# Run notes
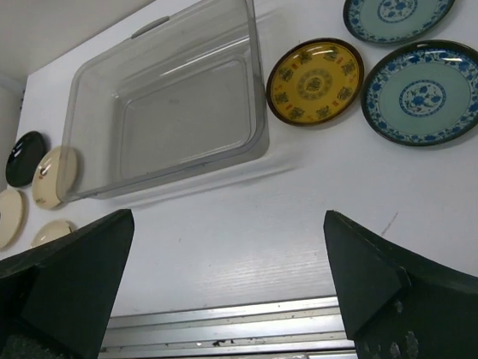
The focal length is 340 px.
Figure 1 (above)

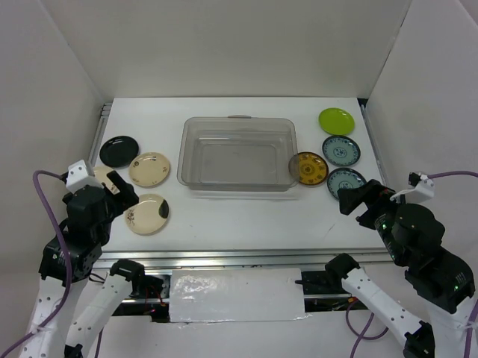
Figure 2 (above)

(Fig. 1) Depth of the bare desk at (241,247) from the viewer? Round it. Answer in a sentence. I'd estimate 50 cm.
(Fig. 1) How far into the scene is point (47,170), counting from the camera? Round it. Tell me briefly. About 79 cm.
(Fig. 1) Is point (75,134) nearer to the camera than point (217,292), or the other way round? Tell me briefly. Point (217,292).
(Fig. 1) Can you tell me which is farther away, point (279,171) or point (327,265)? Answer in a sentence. Point (279,171), it's more distant.
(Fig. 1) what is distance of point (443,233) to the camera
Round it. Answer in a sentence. I'd estimate 39 cm.
